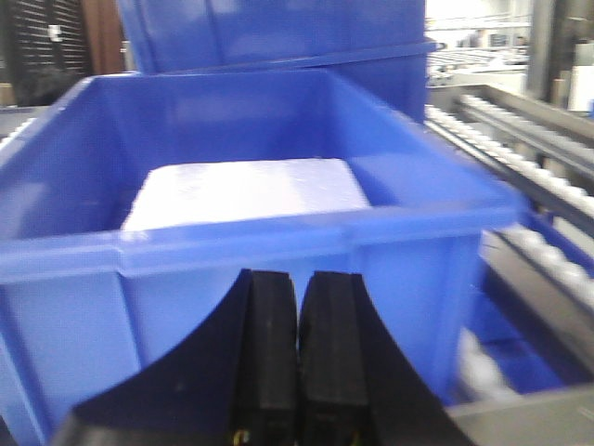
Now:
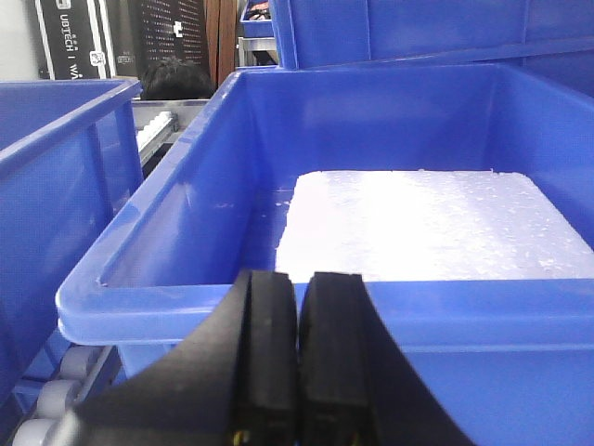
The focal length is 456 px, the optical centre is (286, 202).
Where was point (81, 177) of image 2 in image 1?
out of view
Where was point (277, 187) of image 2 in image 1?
[142, 184]
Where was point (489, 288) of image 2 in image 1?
[220, 224]
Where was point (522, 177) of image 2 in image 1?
[341, 162]
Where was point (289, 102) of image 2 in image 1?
[145, 104]
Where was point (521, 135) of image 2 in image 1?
[339, 128]
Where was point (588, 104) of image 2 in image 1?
[371, 100]
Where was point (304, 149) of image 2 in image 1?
[165, 147]
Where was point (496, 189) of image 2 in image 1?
[316, 172]
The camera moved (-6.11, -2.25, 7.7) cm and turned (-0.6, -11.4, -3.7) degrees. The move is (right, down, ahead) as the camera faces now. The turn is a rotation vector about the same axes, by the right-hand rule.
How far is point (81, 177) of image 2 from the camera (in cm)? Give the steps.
In image 1: out of view, so can't triangulate
Depth by eye ≈ 45.4 cm
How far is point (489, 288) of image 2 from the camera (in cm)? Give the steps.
In image 1: (220, 224)
Lens distortion: small
Without the rotation = (220, 224) rotated by (0.6, 11.4, 3.7) degrees = (310, 218)
Parallax in x = 310 - 489 = -179 px
Pixels from centre = 310 - 286 = 24 px
Depth = (focal length * move right - pixels from centre * move ahead) / parallax = (456 * (-6.11) - 24 * 7.7) / (-179) = (-2786.16 - 184.8) / (-179) = -2970.96 / (-179) = 16.6 cm
